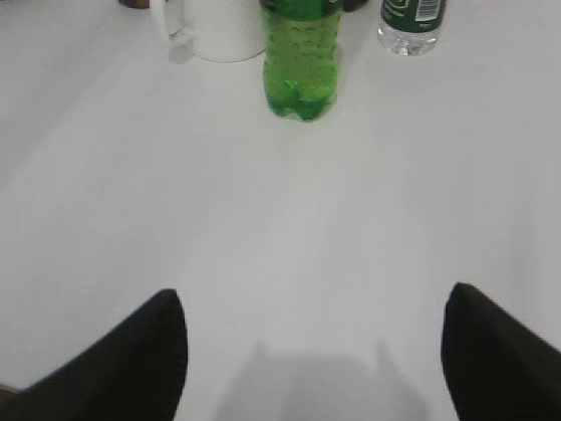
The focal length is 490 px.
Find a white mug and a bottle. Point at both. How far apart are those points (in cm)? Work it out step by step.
White mug: pixel (222, 30), depth ≈ 39.3 cm
Bottle: pixel (408, 22), depth ≈ 41.2 cm
Offset across the image ≈ 15.2 cm
Depth offset = 41.2 - 39.3 = 1.9 cm
Straight-line distance = sqrt(offset across the image^2 + depth offset^2) = sqrt(15.2^2 + 1.9^2) = 15.3 cm
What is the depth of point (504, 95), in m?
0.410
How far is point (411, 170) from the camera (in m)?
0.359
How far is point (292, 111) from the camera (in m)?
0.378
